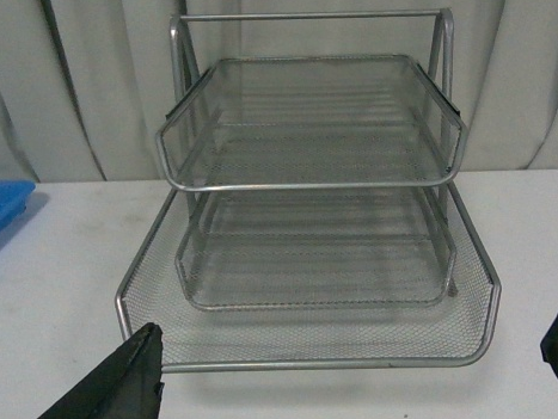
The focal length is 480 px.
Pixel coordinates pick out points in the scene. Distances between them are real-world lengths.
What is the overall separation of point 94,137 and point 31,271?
23.5cm

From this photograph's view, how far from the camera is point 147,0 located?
0.604 metres

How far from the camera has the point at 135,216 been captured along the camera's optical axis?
683 millimetres

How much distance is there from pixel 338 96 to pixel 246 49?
0.472ft

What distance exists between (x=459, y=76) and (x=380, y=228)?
24.9 cm

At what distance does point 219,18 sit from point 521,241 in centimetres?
45.7

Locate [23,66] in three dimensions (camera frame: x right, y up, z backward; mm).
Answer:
(-351, 197, -667)

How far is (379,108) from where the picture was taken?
68.7 cm

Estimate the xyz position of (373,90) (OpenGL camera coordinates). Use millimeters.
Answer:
(134, 170, -674)

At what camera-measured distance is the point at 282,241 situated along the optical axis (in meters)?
0.605

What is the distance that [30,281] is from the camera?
1.873 ft

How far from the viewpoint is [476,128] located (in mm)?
698

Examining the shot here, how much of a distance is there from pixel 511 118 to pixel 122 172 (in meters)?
0.602

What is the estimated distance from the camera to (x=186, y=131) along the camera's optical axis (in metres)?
0.489

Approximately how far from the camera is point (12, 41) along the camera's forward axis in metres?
0.648

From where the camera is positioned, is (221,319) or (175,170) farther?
(221,319)

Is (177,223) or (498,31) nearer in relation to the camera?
(177,223)

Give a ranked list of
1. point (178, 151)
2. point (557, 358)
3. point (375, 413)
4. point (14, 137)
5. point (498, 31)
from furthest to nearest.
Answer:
point (14, 137) → point (498, 31) → point (178, 151) → point (375, 413) → point (557, 358)

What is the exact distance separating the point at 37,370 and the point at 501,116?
2.185 ft

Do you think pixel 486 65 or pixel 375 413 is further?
pixel 486 65

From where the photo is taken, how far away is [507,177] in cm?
71.9

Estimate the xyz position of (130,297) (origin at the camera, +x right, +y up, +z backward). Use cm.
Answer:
(-11.0, -6.6, -35.6)

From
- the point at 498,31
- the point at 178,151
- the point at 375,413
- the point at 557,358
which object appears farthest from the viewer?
the point at 498,31
